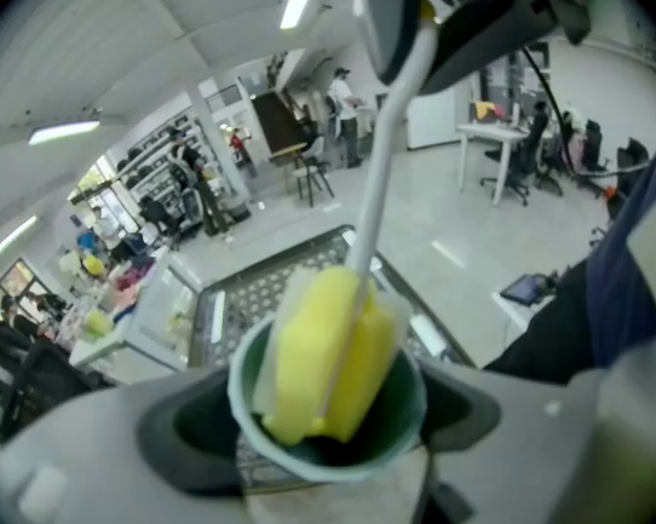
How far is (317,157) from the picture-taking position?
6.838ft

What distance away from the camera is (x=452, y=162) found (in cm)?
256.1

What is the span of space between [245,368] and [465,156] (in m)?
2.63

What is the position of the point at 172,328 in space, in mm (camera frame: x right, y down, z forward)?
(-1236, 513, 1128)

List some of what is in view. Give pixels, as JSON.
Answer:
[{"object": "pale green cup", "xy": [390, 427]}]

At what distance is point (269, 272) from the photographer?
1.890 feet

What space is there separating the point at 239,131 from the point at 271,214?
3063 millimetres

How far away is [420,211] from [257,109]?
417.8 centimetres

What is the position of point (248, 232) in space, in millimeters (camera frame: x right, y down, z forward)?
(-1055, -396, 2312)

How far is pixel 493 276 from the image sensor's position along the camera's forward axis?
1.07m

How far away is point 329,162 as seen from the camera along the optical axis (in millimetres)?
3421

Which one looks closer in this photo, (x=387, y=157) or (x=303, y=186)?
(x=387, y=157)

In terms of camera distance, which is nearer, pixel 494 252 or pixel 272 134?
pixel 494 252

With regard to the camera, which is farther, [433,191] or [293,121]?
[293,121]

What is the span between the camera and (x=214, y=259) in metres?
2.08

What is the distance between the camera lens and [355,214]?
6.502 feet

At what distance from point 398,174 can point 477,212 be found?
133.3 cm

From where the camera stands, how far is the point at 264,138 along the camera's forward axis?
12.225ft
